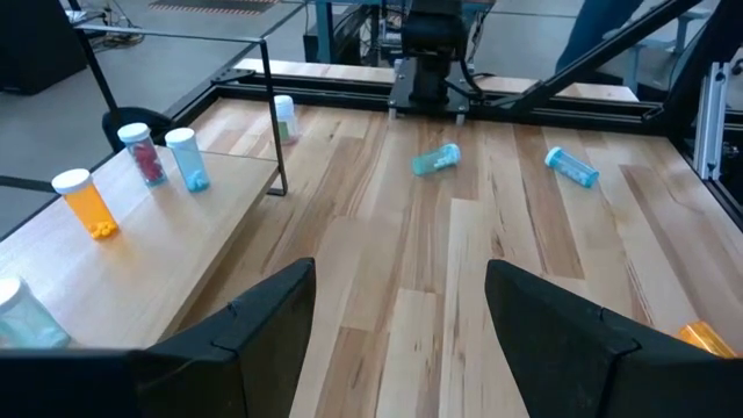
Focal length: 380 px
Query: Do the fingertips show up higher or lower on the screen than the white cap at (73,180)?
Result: Lower
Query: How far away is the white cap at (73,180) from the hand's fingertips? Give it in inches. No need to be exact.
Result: Approx. 13 inches
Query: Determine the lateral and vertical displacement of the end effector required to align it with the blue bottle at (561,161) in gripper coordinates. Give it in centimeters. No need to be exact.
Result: 23 centimeters right; 5 centimeters down
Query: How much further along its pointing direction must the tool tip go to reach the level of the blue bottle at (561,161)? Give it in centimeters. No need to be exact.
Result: Approx. 38 centimeters
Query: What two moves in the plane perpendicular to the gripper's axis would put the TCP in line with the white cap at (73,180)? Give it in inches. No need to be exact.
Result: 10 inches left; 1 inch down
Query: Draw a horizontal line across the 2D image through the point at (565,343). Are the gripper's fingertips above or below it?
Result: Above
